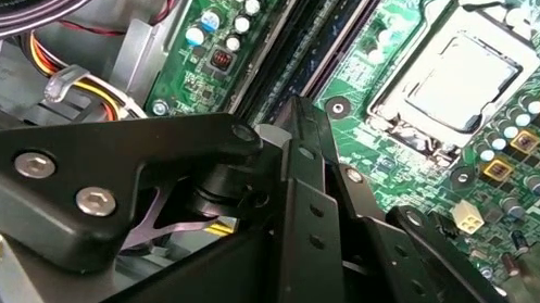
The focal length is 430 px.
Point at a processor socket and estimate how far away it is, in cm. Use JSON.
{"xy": [465, 62], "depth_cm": 18.2}
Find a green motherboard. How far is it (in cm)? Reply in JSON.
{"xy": [471, 98], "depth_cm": 19.0}
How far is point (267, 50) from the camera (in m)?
0.175
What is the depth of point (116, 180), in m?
0.078
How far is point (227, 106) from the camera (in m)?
0.200
